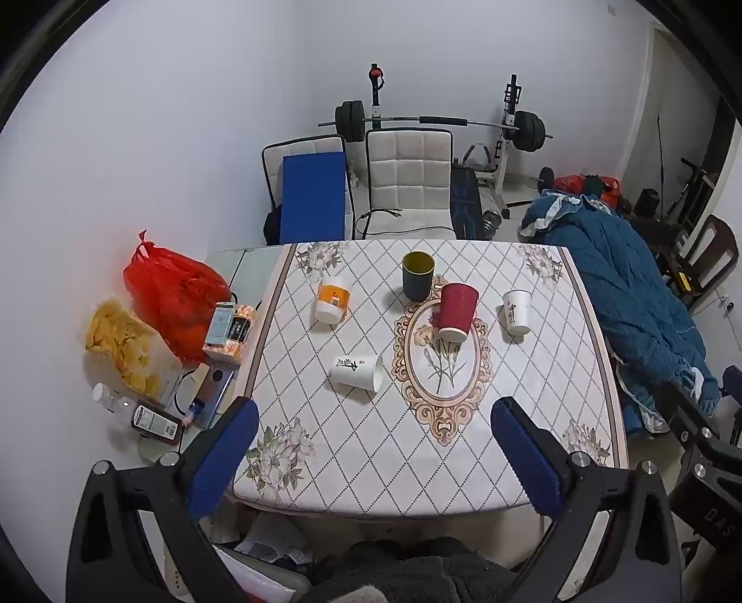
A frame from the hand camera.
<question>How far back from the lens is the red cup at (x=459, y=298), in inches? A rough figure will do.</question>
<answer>The depth is 22 in.</answer>
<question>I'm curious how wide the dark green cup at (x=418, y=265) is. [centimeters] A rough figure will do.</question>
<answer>I'd say 6 cm.</answer>
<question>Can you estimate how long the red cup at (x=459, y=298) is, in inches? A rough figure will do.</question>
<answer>I'd say 5 in.</answer>
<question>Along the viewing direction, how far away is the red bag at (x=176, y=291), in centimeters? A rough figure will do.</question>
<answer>It's roughly 54 cm from the lens.</answer>
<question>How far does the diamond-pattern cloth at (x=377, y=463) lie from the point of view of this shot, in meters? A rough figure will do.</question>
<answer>It's 0.47 m away.</answer>
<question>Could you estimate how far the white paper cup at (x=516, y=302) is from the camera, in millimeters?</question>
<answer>568 mm from the camera.</answer>
